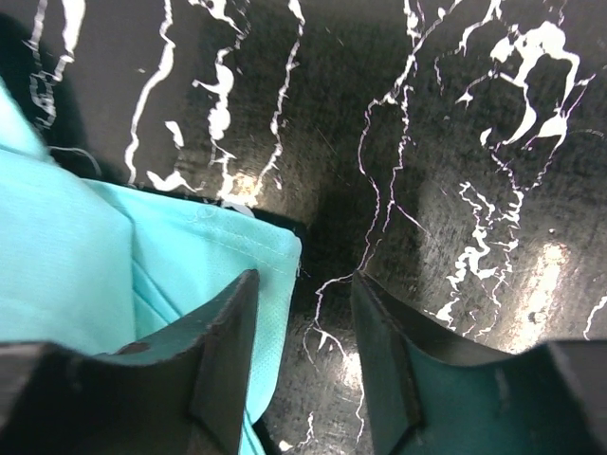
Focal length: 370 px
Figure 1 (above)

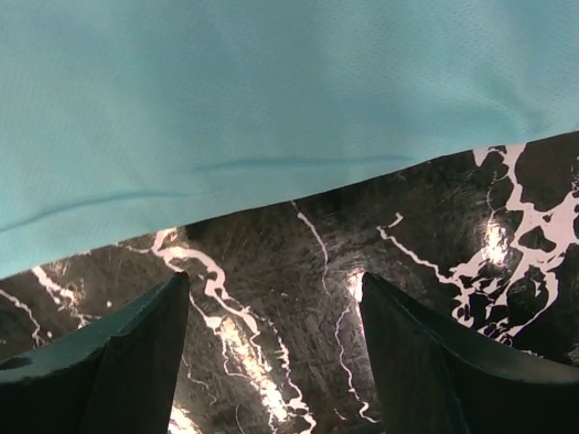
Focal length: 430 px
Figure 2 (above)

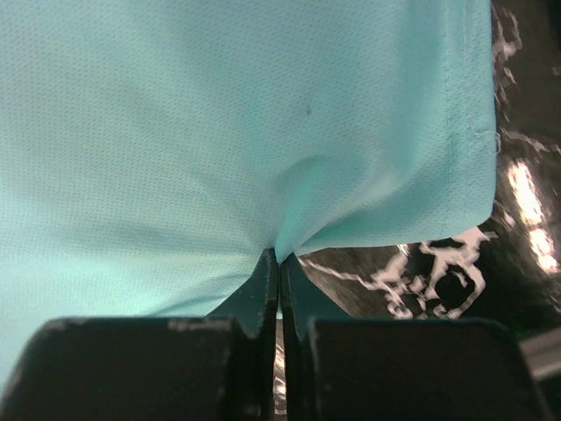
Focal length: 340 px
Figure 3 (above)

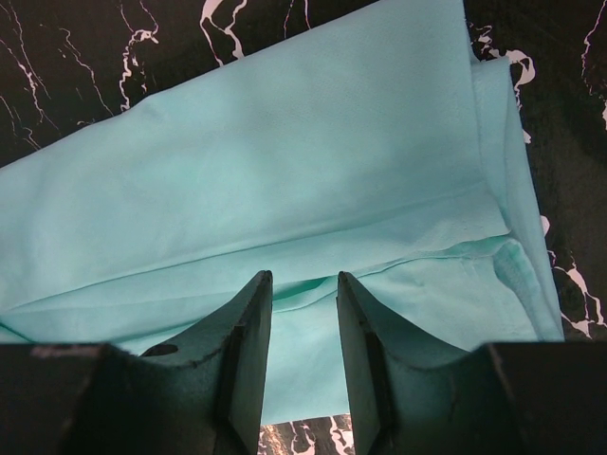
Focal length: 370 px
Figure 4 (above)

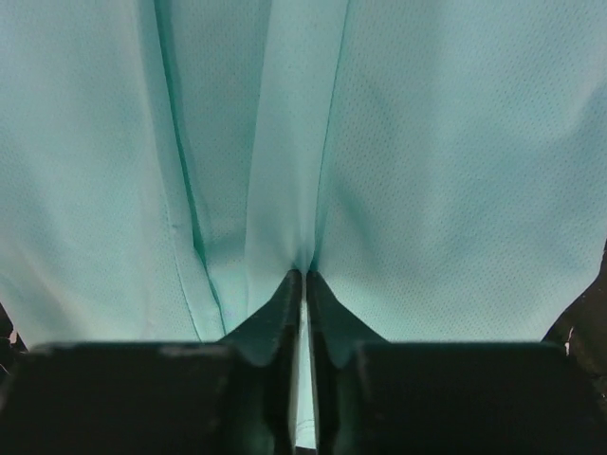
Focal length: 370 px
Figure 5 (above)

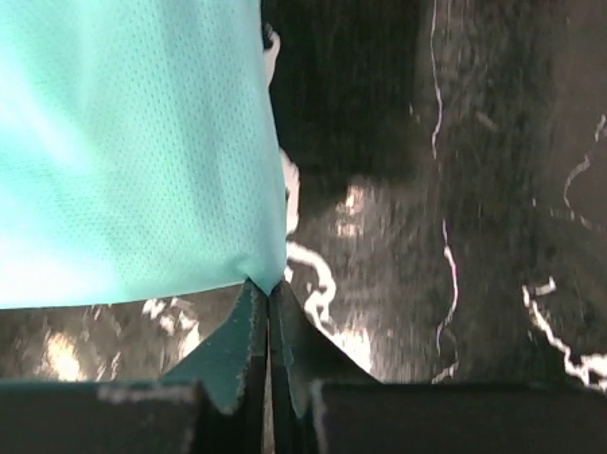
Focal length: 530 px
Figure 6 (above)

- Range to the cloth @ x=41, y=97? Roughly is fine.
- 134 millimeters
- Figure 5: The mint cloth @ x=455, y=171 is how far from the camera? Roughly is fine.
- 118 millimeters
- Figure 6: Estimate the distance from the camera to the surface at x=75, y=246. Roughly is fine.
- 152 millimeters
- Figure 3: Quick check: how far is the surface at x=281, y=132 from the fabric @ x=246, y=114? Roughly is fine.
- 13 millimeters
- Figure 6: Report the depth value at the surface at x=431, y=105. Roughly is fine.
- 150 millimeters
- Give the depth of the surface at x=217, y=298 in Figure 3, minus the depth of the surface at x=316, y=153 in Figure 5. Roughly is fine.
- 39 millimeters
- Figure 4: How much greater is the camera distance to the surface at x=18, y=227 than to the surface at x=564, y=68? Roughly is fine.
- 89 millimeters
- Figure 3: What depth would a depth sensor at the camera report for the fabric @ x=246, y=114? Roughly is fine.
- 118 millimeters
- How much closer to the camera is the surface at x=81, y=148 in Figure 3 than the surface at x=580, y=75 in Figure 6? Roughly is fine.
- 23 millimeters
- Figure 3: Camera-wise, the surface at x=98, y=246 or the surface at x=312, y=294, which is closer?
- the surface at x=312, y=294
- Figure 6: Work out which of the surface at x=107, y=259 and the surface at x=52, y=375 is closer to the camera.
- the surface at x=107, y=259
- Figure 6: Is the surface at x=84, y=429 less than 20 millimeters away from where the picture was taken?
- no
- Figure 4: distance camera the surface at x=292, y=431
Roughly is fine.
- 291 millimeters
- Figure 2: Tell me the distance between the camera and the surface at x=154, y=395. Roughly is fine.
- 108 millimeters
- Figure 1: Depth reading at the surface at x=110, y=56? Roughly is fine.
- 151 millimeters
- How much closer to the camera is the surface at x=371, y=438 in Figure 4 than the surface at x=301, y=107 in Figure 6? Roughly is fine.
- 77 millimeters
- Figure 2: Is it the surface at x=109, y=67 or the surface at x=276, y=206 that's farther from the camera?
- the surface at x=276, y=206
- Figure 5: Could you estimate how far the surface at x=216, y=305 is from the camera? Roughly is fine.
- 158 millimeters
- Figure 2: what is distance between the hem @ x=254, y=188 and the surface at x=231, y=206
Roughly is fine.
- 11 millimeters
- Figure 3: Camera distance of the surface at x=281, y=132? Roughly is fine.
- 121 millimeters
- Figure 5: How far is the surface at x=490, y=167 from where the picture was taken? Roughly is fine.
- 117 millimeters
